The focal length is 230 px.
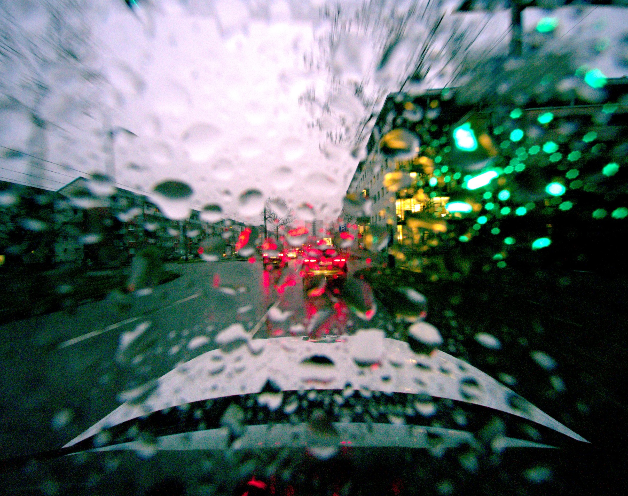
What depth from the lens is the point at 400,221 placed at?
104 feet

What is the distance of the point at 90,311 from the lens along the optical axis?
6.08 meters

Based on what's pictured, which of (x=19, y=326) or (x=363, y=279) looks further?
(x=363, y=279)

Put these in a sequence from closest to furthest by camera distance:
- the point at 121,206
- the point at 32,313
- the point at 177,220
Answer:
the point at 32,313
the point at 121,206
the point at 177,220

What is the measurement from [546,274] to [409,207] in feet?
61.3

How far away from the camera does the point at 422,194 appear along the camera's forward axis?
6735 mm

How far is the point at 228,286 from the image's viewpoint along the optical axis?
9394 mm

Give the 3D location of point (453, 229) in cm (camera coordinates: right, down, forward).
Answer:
(1811, -227, 3140)

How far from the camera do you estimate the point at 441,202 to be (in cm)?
3148

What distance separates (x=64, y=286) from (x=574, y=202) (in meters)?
49.8

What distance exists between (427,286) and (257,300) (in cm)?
503

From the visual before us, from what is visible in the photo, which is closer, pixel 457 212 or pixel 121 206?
pixel 457 212

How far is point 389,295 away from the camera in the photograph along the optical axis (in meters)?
6.65

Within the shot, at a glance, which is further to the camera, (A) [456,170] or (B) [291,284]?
(B) [291,284]

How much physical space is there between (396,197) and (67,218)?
5995cm

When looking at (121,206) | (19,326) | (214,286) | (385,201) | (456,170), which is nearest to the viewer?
(456,170)

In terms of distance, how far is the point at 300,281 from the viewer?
872 centimetres

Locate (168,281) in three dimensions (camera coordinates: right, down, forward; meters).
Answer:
(-7.44, 1.71, 11.66)

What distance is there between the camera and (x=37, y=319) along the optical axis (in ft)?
19.0

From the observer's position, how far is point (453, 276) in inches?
386

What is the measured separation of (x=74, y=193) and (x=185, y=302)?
204 feet

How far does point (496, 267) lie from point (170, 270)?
760 inches

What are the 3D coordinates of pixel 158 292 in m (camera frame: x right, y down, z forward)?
(-5.91, 1.67, 8.66)
